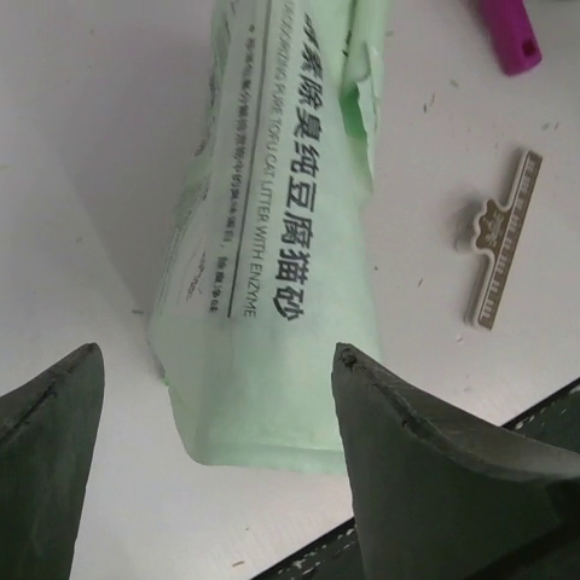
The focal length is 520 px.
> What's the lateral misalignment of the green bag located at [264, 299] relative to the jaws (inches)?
Right: 0.7 inches
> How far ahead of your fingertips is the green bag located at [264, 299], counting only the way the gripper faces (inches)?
About 1.5 inches
